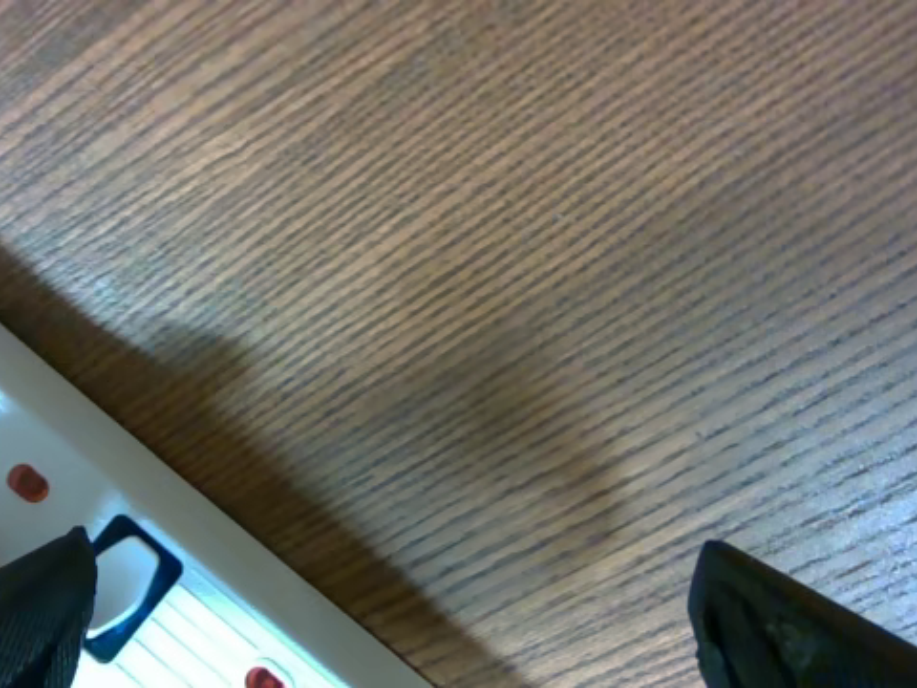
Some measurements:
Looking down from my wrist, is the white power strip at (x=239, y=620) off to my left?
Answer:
Yes.
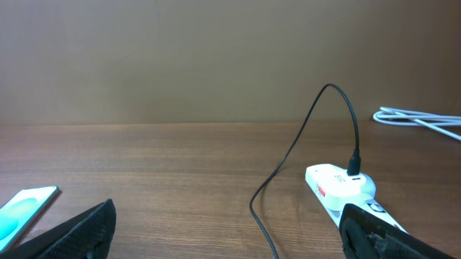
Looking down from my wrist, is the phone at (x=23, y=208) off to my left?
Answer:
Yes.
